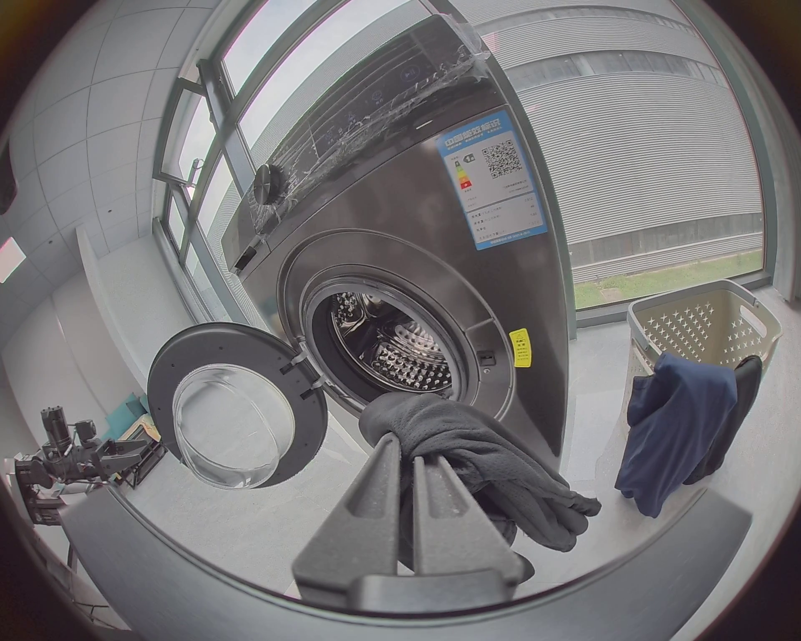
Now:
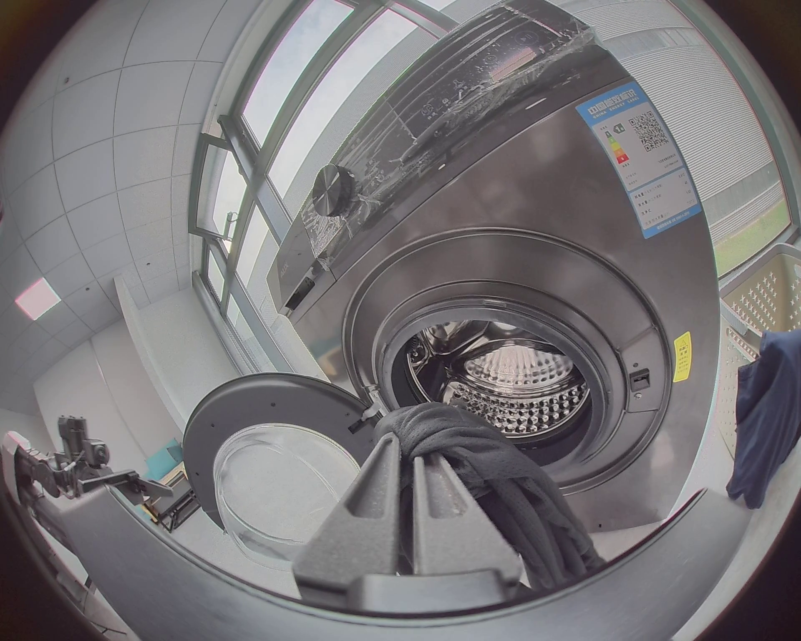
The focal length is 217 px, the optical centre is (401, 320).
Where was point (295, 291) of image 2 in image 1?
[243, 255]
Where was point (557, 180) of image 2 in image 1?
[412, 200]
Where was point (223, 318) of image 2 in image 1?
[181, 267]
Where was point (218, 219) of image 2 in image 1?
[184, 164]
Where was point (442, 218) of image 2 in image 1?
[336, 218]
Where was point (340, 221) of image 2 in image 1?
[272, 209]
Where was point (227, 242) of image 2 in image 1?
[190, 188]
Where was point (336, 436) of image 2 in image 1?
[271, 377]
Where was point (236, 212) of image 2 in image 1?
[203, 159]
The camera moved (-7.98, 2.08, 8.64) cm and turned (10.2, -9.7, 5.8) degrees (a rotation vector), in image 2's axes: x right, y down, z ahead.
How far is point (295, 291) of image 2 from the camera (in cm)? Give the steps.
In image 1: (243, 255)
Lens distortion: too large to triangulate
Depth ≈ 34.1 cm
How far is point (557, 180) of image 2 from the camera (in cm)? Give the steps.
In image 1: (412, 200)
Lens distortion: too large to triangulate
Depth ≈ 12.1 cm
